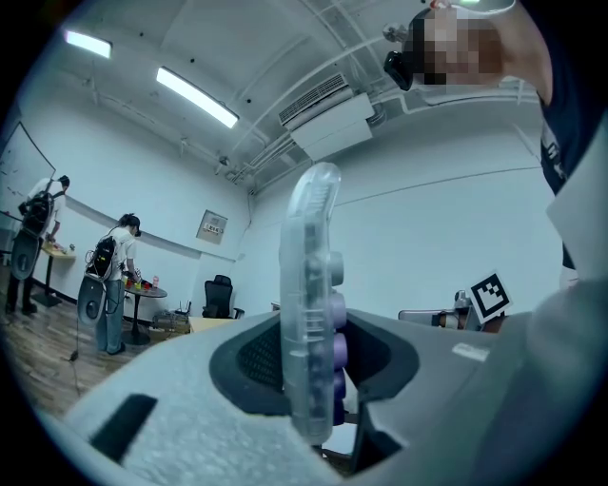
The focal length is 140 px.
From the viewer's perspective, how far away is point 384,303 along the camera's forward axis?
3.360 feet

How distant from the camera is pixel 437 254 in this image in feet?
2.879

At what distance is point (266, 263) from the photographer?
214.7cm

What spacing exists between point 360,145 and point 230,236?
2722 mm

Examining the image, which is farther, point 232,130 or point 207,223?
point 207,223

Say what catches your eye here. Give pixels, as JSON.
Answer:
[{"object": "calculator", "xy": [308, 305]}]

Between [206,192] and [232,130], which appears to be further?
[206,192]

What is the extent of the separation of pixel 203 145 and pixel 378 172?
2.737 meters

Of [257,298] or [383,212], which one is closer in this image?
[383,212]

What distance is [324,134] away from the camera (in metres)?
1.459

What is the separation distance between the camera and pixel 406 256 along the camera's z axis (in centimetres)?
103.2

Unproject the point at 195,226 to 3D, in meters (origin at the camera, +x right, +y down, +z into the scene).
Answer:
(-1.909, -0.285, 2.190)

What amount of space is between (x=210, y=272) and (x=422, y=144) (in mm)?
3659

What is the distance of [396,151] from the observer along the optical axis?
1.337 m

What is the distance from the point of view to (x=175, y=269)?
75.49 inches

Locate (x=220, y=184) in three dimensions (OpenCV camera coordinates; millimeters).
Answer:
(-1690, -1190, 2558)

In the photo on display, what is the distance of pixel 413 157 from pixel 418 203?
0.600 m

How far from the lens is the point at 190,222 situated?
2131 millimetres
